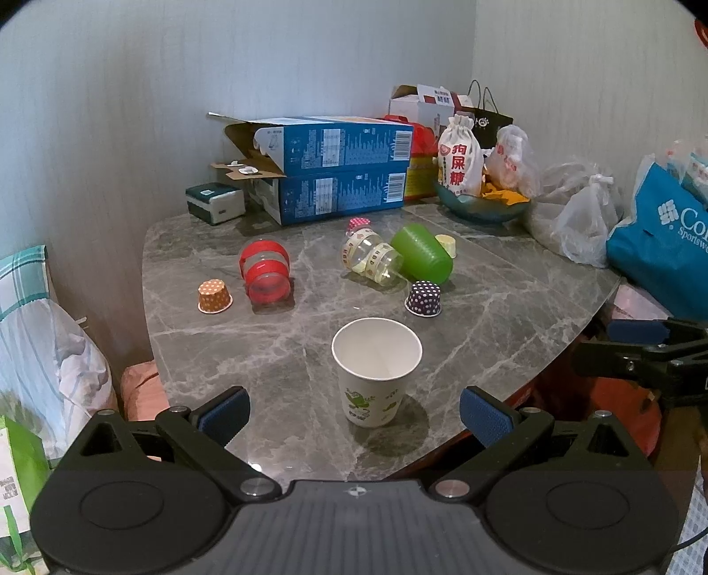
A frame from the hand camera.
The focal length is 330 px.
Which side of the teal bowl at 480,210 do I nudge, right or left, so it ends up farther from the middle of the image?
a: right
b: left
b
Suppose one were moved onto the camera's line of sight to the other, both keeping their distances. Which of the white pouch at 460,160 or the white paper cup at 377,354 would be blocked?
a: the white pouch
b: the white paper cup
a
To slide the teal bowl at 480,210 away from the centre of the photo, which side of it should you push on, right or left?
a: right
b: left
b
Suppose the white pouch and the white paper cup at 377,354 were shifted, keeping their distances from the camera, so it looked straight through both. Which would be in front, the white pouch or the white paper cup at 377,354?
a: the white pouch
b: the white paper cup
b
